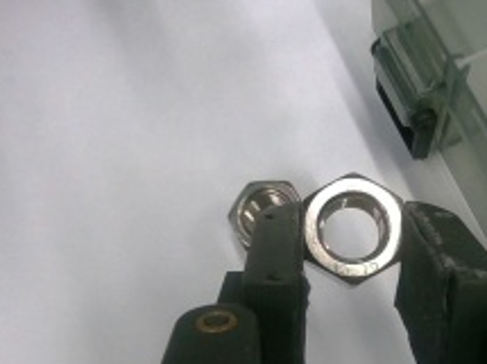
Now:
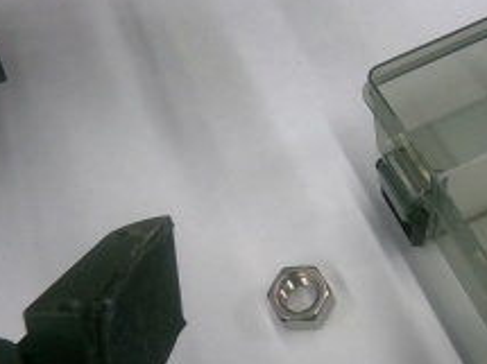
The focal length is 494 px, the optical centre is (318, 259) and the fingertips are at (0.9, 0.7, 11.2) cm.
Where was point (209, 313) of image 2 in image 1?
[159, 236]
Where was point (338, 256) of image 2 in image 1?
[318, 168]
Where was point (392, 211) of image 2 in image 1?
[390, 112]
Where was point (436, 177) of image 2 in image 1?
[452, 65]
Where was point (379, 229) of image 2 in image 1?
[371, 134]
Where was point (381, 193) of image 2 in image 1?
[377, 87]
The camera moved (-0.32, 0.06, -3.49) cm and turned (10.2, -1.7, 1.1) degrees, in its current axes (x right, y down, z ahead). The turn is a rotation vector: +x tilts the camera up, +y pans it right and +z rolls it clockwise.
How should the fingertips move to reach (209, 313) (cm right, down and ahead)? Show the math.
Match in image 1: (159, 236)
Lens distortion: small
Corrected for the turn = (159, 236) rotated by (-10.2, 1.7, -1.1) degrees = (174, 327)
Parallax in x = 174 - 209 = -35 px
Pixels from centre = 174 - 318 = -144 px
Depth = (focal length * move right - pixels from centre * move ahead) / parallax = (494 * (-0.32) - (-144) * (-3.49)) / (-35) = (-158.08 - 502.56) / (-35) = -660.64 / (-35) = 18.9 cm
Right of the camera = (x - centre x) * depth / focal length = (209 - 318) * 18.9 / 494 = -4.2 cm
Down from the camera = (y - centre y) * depth / focal length = (313 - 259) * 18.9 / 494 = 2.1 cm
From the fingertips = (right, down, depth) - fingertips = (-4.2, 2.1, 18.9) - (0.9, 0.7, 11.2) = (-5.1, 1.4, 7.7) cm
Would closing now pinch that exact spot? no
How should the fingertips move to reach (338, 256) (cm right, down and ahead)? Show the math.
Match in image 1: (318, 168)
Lens distortion: small
Corrected for the turn = (318, 168) rotated by (-10.2, 1.7, -1.1) degrees = (332, 257)
Parallax in x = 332 - 338 = -6 px, too small to triangulate
Estimated depth ≈ 18.8 cm
Right of the camera = (x - centre x) * depth / focal length = (338 - 318) * 18.8 / 494 = 0.8 cm
Down from the camera = (y - centre y) * depth / focal length = (256 - 259) * 18.8 / 494 = -0.1 cm
From the fingertips = (right, down, depth) - fingertips = (0.8, -0.1, 18.8) - (0.9, 0.7, 11.2) = (-0.1, -0.8, 7.6) cm
Would closing now pinch that exact spot? no
